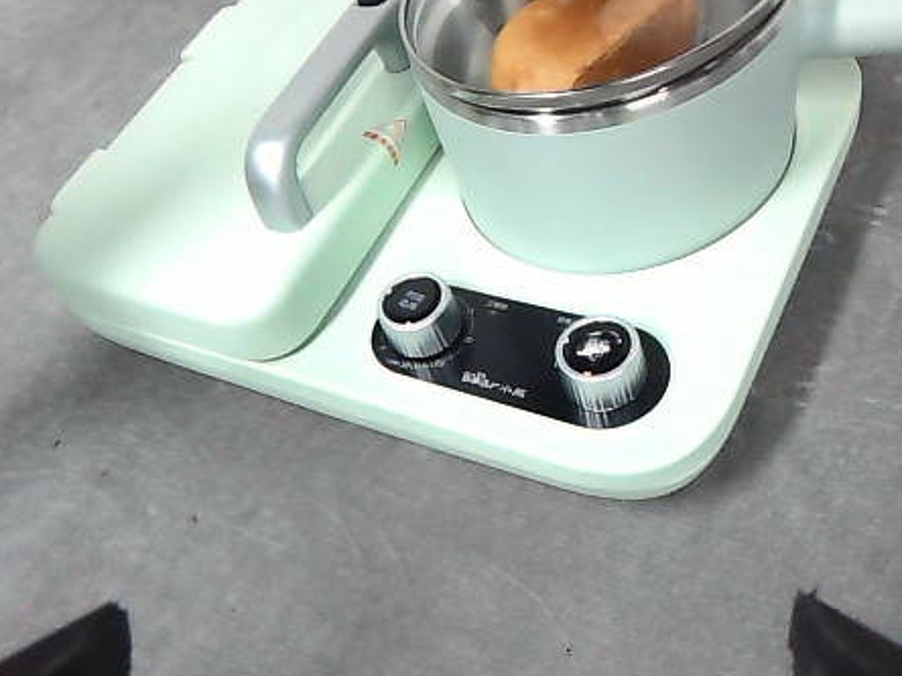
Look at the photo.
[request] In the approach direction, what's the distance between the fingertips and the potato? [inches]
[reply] 11.1 inches
